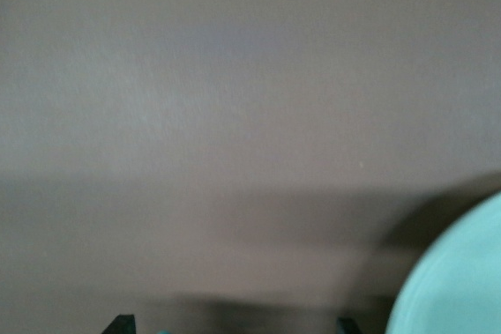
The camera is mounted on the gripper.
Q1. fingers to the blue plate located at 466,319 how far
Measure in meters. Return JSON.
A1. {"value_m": 0.12}

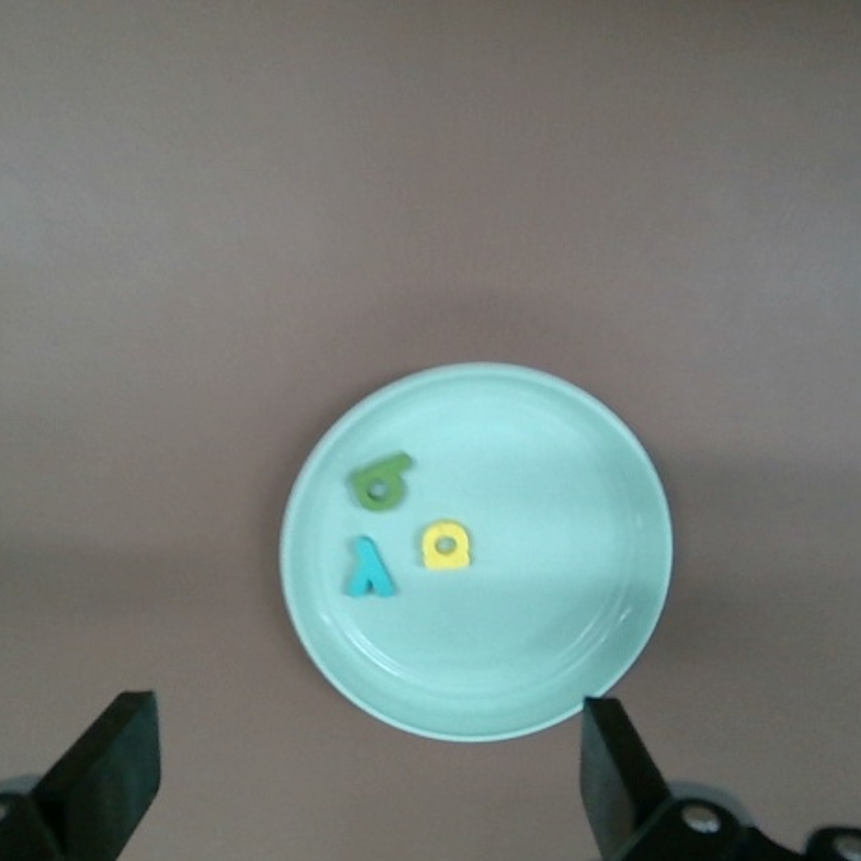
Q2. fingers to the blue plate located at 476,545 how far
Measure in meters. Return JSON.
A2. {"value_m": 0.23}

